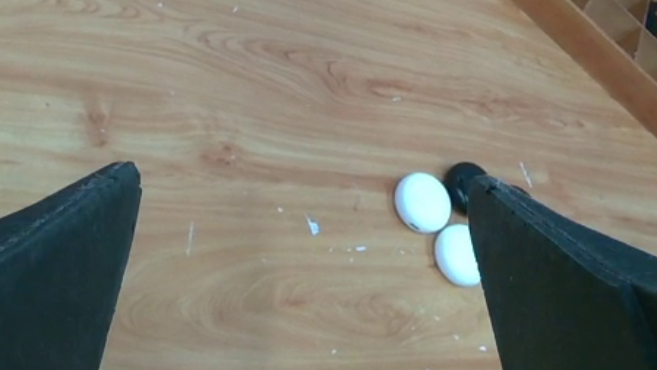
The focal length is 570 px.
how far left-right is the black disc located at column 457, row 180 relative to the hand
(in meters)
right: 0.128 meters
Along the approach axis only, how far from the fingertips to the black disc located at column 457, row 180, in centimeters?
18.8 centimeters
